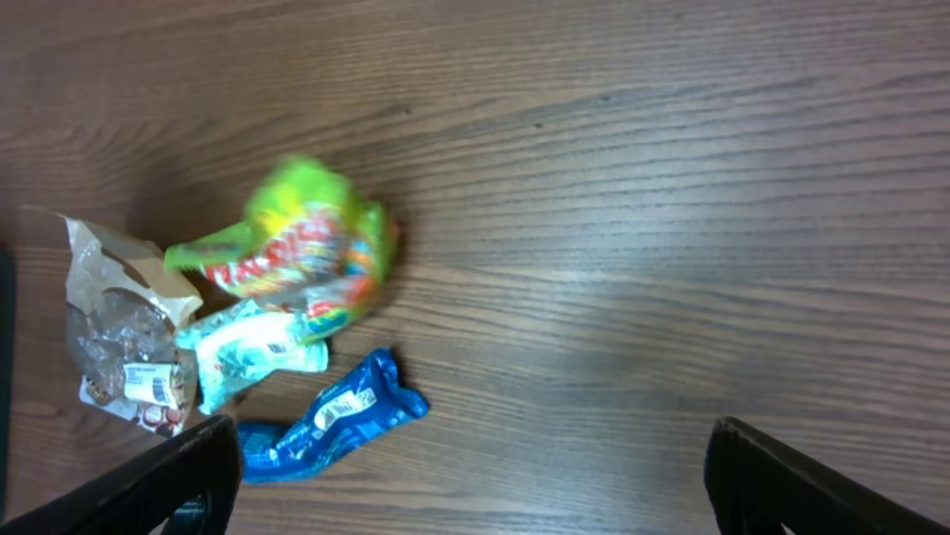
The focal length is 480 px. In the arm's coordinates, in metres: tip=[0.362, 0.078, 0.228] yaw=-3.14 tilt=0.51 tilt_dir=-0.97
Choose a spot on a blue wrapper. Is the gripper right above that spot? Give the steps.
Blue wrapper: pixel (364, 406)
Spot straight below the gripper: (579, 314)
Error right in the image ≈ -0.145 m
Error up in the image ≈ -0.068 m
Image right, in the arm's axes = (cos(yaw), sin(yaw)) = (cos(-3.14), sin(-3.14)) = (-1.000, -0.002)
Image up, in the arm's axes = (-sin(yaw), cos(yaw)) = (0.002, -1.000)
Move = error right × image right + error up × image up = -0.145 × (-1.000, -0.002) + (-0.068) × (0.002, -1.000) = (0.145, 0.068) m
New position = tip + move = (0.362, 0.078) + (0.145, 0.068) = (0.507, 0.146) m
Length of the move = √(0.145² + 0.068²) = 0.160 m
Lined up (within 0.02 m)? 0.160 ≥ 0.02, so no
